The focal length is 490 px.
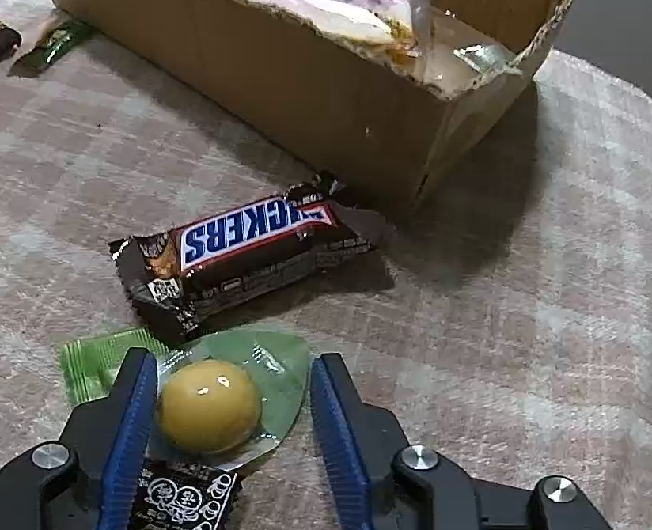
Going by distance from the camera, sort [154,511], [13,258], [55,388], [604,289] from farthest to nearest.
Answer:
[604,289] > [13,258] > [55,388] > [154,511]

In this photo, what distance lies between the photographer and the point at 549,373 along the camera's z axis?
0.157 meters

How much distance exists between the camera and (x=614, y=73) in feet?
2.168

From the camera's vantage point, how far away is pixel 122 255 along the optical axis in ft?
0.478

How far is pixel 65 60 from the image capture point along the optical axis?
0.209 metres

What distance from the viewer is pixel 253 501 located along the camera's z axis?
12.2 cm

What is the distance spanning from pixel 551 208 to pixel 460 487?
15.9 centimetres

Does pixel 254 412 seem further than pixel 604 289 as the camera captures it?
No

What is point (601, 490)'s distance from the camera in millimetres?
134

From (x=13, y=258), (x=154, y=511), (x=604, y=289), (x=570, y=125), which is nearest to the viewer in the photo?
(x=154, y=511)

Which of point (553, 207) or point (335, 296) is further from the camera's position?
point (553, 207)

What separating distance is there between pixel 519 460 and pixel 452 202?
0.331 ft

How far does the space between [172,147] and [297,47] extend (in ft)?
0.238

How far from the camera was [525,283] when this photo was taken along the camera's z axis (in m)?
0.176

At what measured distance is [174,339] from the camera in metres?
0.136

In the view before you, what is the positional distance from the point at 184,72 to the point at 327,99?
8.3 centimetres

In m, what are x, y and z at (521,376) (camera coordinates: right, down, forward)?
(0.068, 0.038, 0.155)

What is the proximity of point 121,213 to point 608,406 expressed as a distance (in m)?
0.193

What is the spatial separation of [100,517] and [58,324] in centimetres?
9.3

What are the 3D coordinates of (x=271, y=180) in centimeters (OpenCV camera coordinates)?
(-2.0, -3.2, 18.4)

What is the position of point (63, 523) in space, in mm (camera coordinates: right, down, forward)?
(-38, 41, 60)

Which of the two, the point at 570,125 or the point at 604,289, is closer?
the point at 604,289

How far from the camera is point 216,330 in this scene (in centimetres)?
14.7
